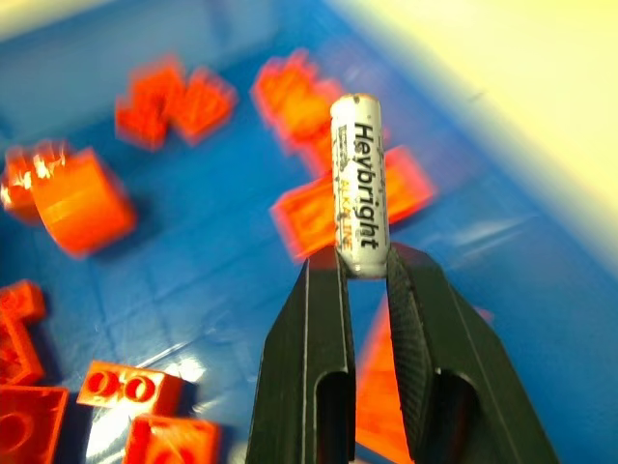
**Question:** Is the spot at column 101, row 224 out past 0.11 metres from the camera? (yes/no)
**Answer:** yes

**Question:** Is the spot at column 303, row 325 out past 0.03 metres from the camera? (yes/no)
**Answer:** yes

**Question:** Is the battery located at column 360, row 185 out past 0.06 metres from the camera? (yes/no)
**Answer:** yes

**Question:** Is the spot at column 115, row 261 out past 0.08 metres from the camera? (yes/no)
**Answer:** yes

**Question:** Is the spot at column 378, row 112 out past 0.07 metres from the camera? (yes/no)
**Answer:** yes

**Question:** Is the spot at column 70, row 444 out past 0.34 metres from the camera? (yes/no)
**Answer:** no

